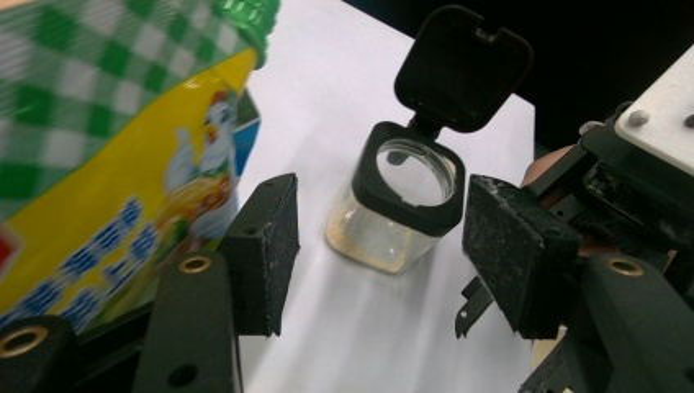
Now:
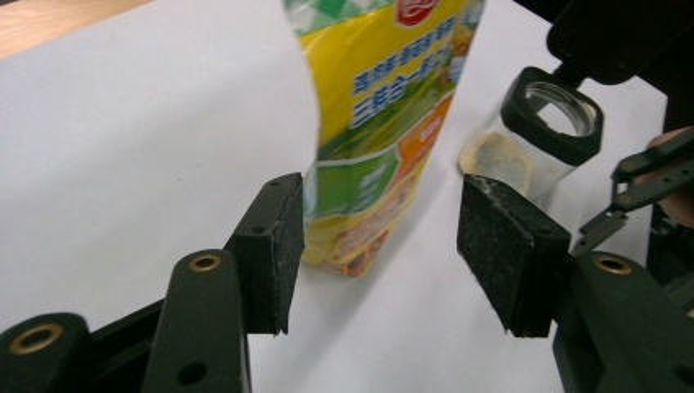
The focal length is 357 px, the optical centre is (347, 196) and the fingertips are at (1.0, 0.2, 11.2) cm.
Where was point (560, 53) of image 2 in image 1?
[412, 102]
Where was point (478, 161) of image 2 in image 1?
[345, 236]
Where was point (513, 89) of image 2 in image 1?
[362, 158]
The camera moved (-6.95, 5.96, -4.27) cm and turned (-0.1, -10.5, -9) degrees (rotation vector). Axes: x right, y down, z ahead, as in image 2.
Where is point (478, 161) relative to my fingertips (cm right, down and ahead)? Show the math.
In image 1: (345, 236)
Lens distortion: small
Without the rotation = (345, 236) rotated by (0.1, 10.5, 9) degrees = (404, 240)
Shift in y = 240 - 161 = 79 px
Pixels from centre = 240 - 196 = 44 px
Depth = (focal length · move down - pixels from centre · move ahead) / shift = (357 · 5.96 - 44 · (-4.27)) / 79 = (2127.72 - (-187.88)) / 79 = 2315.6 / 79 = 29.3 cm
Right of the camera = (x - centre x) · depth / focal length = (478 - 347) · 29.3 / 357 = 10.8 cm
Down from the camera = (y - centre y) · depth / focal length = (161 - 196) · 29.3 / 357 = -2.9 cm
From the fingertips = (right, down, depth) - fingertips = (10.8, -2.9, 29.3) - (1.0, 0.2, 11.2) = (9.8, -3.1, 18.1) cm
Would the fingertips close on that exact spot? no
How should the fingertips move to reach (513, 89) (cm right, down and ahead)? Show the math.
In image 1: (362, 158)
Lens distortion: small
Without the rotation = (362, 158) rotated by (0.1, 10.5, 9) degrees = (435, 164)
Shift in x = 435 - 513 = -78 px
Pixels from centre = 435 - 347 = 88 px
Depth = (focal length · move right - pixels from centre · move ahead) / shift = (357 · (-6.95) - 88 · (-4.27)) / (-78) = (-2481.15 - (-375.76)) / (-78) = -2105.39 / (-78) = 27.0 cm
Right of the camera ≈ 12.6 cm
Down from the camera ≈ -8.2 cm
From the fingertips = (right, down, depth) - fingertips = (12.6, -8.2, 27.0) - (1.0, 0.2, 11.2) = (11.6, -8.4, 15.8) cm
Would the fingertips close on that exact spot? no
